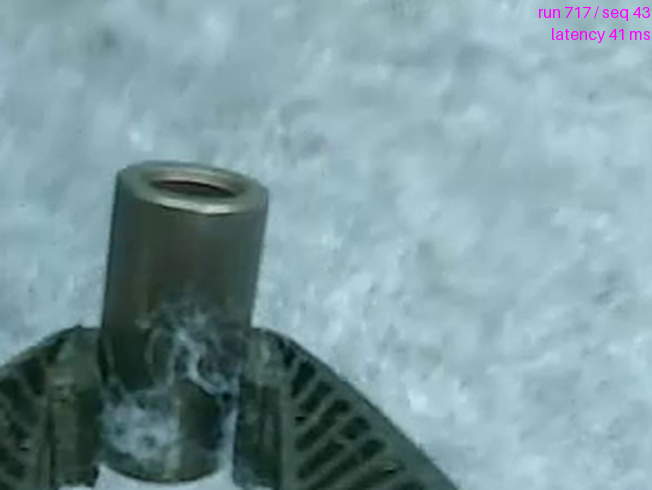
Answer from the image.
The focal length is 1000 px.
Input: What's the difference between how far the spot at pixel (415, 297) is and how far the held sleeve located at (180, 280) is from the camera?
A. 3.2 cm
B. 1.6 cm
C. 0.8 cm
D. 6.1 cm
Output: D. 6.1 cm
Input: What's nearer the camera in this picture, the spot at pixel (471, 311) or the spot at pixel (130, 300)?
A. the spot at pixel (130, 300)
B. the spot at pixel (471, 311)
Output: A. the spot at pixel (130, 300)
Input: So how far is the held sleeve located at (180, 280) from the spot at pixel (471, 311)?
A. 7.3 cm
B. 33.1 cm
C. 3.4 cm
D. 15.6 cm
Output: A. 7.3 cm
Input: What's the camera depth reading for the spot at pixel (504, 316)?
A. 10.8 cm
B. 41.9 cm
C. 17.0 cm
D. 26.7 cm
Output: C. 17.0 cm
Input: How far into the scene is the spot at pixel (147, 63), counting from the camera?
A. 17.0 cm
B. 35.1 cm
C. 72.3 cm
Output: A. 17.0 cm
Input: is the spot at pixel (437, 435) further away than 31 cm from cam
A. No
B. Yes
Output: A. No
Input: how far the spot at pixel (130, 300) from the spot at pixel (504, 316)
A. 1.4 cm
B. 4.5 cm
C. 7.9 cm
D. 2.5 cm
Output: C. 7.9 cm
